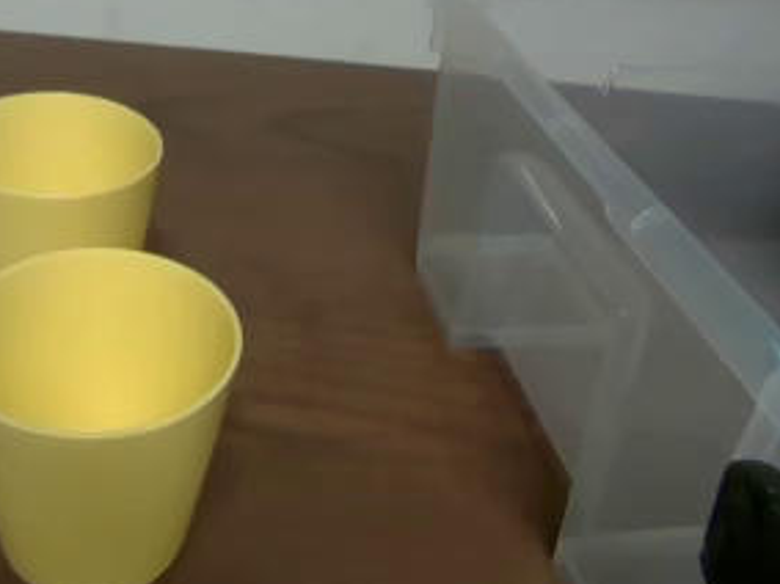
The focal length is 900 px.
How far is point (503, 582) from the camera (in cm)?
28.2
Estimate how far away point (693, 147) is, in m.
0.420
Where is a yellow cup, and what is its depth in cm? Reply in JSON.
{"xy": [95, 337], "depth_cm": 27.3}
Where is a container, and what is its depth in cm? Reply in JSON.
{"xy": [651, 108], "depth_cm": 40.8}
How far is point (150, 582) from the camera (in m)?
0.268
